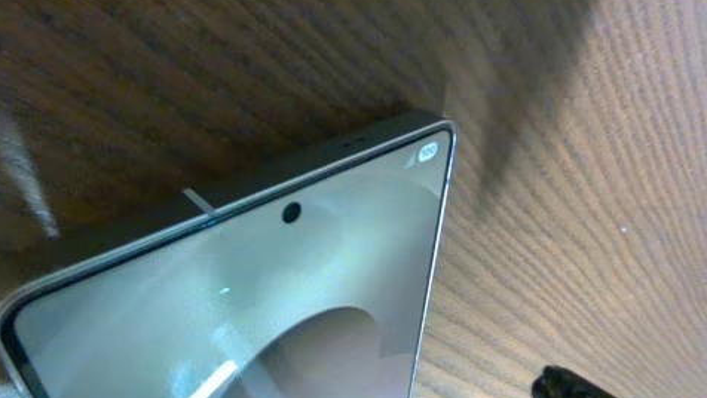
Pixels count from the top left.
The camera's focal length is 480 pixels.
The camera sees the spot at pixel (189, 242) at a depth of 7 cm.
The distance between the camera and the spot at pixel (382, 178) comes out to 9 cm.
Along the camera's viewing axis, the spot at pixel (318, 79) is 8 cm out.
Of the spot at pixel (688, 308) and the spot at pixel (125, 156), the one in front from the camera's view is the spot at pixel (125, 156).
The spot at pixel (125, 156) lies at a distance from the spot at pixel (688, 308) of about 27 cm.
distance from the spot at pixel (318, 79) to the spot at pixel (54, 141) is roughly 4 cm
